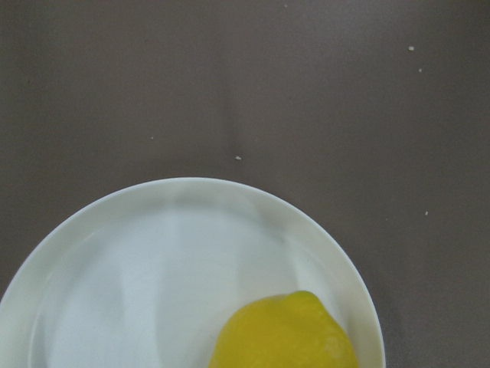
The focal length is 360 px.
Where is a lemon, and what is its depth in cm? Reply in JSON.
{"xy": [285, 331], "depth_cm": 14.3}
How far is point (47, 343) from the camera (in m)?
0.169
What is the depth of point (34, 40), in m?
0.183
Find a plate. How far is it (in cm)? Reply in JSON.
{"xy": [135, 284], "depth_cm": 17.5}
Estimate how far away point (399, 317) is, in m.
0.190
